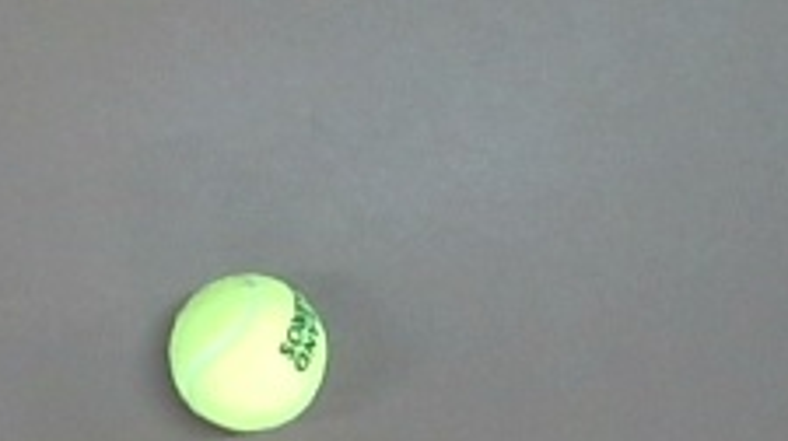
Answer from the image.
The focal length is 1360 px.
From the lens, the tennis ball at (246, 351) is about 0.56 metres away.
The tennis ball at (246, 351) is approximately 0.07 metres in width.
